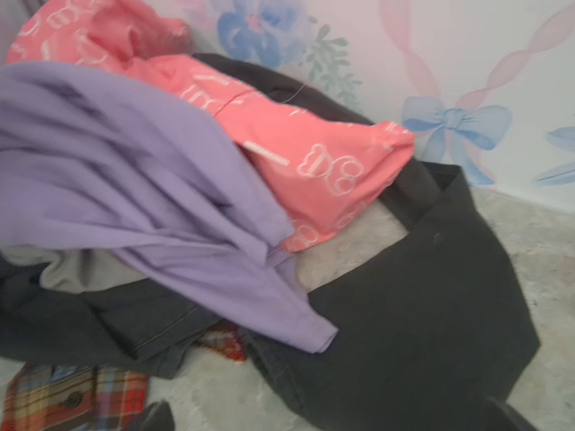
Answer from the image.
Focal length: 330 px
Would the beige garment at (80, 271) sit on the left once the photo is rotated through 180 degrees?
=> no
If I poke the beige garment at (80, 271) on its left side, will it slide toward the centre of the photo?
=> yes
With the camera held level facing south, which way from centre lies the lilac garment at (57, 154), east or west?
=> east
